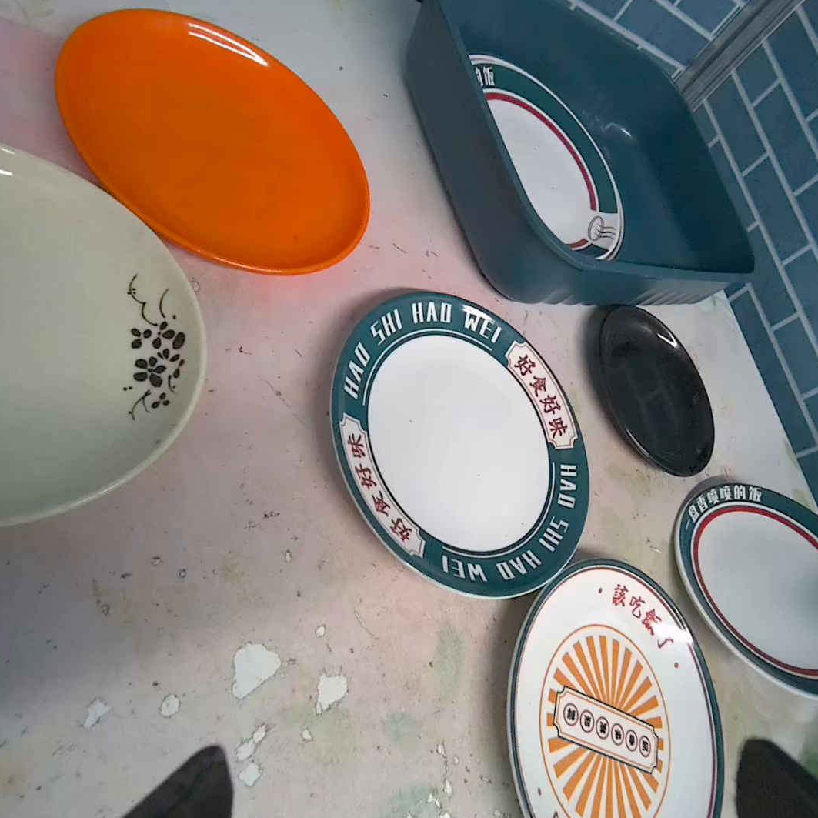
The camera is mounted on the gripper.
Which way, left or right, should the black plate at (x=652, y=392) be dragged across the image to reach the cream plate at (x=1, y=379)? left
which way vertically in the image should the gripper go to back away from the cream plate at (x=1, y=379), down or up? down
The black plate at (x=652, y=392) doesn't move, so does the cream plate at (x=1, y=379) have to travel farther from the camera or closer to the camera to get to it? farther
